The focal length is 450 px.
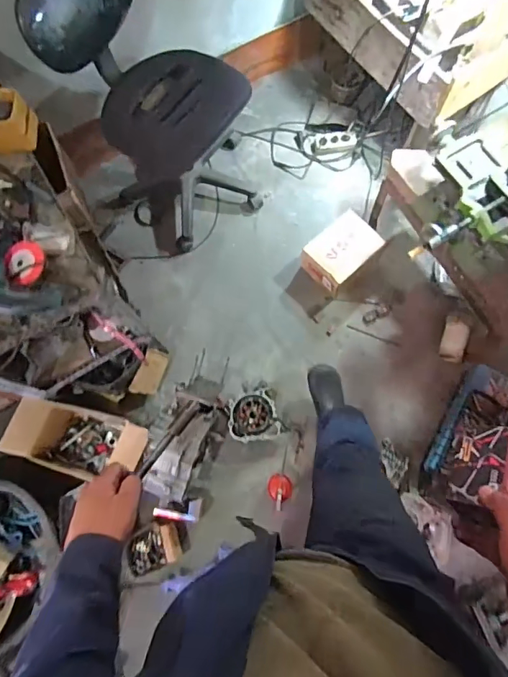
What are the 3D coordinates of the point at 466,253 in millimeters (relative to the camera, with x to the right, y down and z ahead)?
(626, -252, 1306)

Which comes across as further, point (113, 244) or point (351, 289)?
point (113, 244)

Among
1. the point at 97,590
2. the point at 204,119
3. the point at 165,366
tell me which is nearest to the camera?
the point at 97,590

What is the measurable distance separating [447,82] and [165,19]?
38.52 inches

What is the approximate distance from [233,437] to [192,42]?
4.681 feet

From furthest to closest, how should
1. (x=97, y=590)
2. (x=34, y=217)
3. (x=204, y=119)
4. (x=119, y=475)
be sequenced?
(x=204, y=119), (x=34, y=217), (x=119, y=475), (x=97, y=590)

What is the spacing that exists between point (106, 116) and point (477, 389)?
148.7 cm

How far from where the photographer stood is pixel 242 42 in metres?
1.69

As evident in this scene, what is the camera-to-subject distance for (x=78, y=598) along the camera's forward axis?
1.627 ft

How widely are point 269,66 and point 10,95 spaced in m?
1.24

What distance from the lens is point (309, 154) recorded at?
1.82 meters

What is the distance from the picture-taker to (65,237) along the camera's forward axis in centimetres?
105.1

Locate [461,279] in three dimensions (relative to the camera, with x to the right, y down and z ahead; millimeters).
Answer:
(650, -187, 1394)

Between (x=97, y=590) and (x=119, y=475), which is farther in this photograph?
(x=119, y=475)

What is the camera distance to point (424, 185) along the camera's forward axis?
1.40 metres

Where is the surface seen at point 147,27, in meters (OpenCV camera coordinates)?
(-0.367, -1.081, 1.519)

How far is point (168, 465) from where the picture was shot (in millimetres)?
1296

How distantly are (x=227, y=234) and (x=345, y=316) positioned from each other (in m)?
0.58

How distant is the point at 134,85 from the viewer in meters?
1.36

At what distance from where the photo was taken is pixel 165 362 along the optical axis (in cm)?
156.7

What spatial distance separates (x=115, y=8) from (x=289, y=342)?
3.827ft

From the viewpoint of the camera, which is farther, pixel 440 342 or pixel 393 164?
pixel 440 342

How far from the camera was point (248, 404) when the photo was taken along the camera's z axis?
60.89 inches
